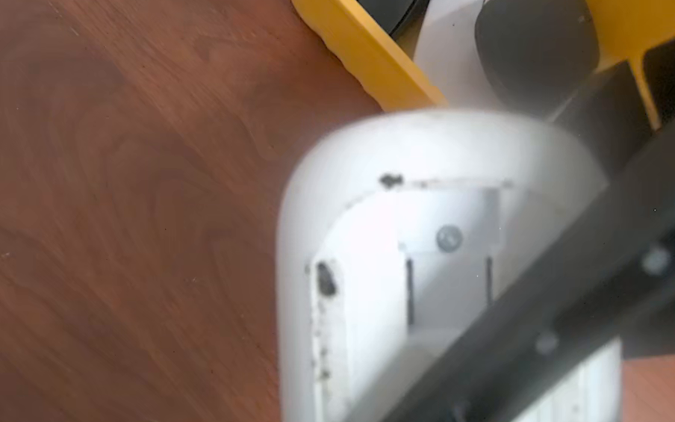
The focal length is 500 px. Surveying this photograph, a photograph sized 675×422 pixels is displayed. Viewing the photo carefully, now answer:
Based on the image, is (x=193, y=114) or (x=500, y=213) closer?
(x=500, y=213)

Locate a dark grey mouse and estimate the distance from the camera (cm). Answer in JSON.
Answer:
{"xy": [532, 43], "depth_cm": 26.2}

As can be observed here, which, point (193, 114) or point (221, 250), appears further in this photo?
point (193, 114)

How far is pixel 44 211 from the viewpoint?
257mm

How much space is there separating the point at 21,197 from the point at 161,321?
0.267 ft

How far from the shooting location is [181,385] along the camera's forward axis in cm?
22.9

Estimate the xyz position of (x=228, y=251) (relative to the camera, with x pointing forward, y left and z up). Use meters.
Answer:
(0.249, 0.046, -0.017)

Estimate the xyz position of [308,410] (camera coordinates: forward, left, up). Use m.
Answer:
(0.077, 0.003, -0.027)

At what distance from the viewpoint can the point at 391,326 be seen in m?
0.08

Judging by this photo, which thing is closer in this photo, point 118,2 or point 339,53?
point 339,53

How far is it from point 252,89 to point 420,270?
22.2 centimetres

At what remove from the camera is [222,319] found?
23.8 centimetres

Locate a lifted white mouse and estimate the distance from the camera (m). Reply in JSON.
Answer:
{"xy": [435, 295], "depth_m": 0.076}

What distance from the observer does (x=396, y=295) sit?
7.6 centimetres

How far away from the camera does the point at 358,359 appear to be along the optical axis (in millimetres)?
76

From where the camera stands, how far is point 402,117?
0.253 ft

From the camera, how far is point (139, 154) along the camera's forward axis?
10.50 inches

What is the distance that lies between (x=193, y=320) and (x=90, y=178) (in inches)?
3.13

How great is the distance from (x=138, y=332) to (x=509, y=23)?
230 millimetres
